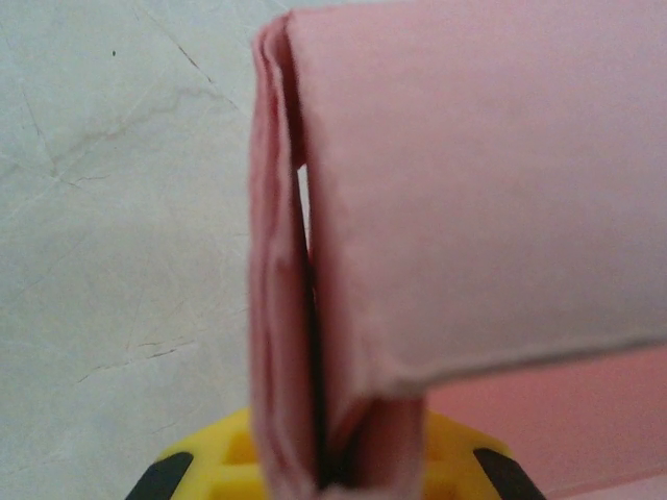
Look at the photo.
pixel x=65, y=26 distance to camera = 13 centimeters.
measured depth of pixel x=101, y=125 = 14 centimeters.
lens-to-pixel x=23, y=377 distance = 12 centimeters.
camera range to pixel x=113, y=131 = 14 centimeters.
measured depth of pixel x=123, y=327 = 14 centimeters.
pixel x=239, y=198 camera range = 17 centimeters.
